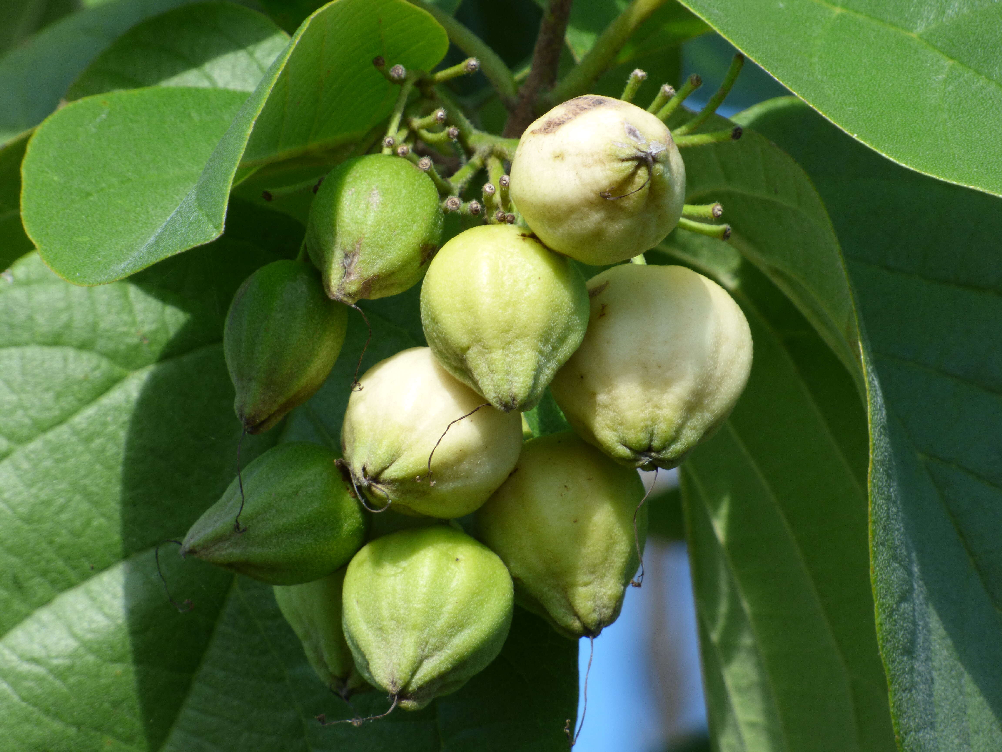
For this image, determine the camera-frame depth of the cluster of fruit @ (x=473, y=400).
18.9 centimetres.
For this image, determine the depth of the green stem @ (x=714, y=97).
20.0 centimetres.
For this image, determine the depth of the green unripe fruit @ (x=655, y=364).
18.6 centimetres.
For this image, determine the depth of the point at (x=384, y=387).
19.1 centimetres.
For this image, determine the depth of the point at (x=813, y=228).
21.0 centimetres.
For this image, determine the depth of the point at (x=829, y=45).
19.8 centimetres.
